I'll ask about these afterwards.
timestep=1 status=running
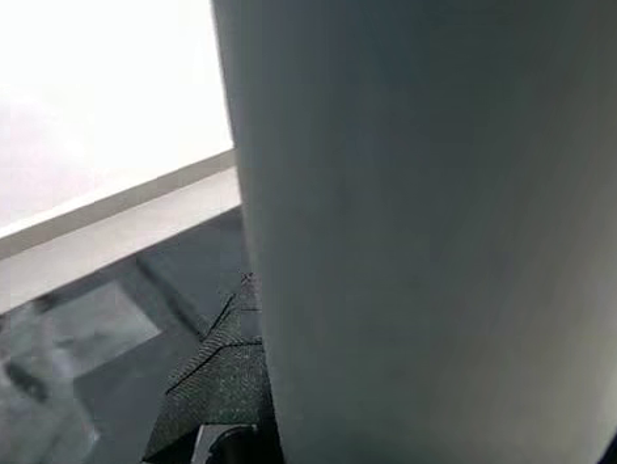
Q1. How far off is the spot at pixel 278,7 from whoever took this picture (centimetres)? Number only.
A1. 3.6

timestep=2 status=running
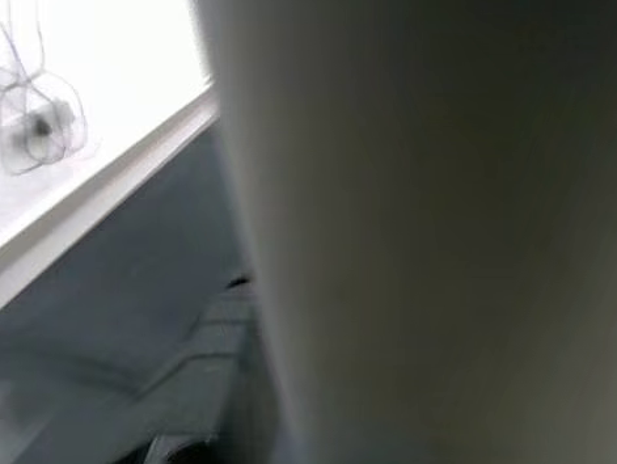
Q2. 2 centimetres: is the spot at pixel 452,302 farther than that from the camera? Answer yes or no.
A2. Yes.

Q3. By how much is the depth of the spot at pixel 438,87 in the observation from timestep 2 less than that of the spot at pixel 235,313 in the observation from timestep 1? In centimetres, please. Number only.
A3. 3.6

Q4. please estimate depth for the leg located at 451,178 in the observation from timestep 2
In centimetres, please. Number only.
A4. 4.2

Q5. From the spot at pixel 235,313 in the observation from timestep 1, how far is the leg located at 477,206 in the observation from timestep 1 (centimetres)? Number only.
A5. 4.6

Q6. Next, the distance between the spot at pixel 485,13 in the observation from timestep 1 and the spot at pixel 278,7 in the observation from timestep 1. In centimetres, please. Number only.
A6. 1.4

